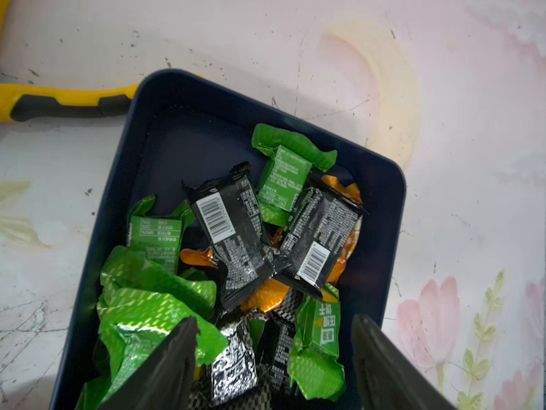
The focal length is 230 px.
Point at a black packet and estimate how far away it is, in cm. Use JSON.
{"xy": [324, 217], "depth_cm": 17.3}
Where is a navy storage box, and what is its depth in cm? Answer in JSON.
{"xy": [187, 133], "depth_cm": 17.1}
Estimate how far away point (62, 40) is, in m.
0.146
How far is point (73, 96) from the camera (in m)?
0.135
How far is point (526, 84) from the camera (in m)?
0.328
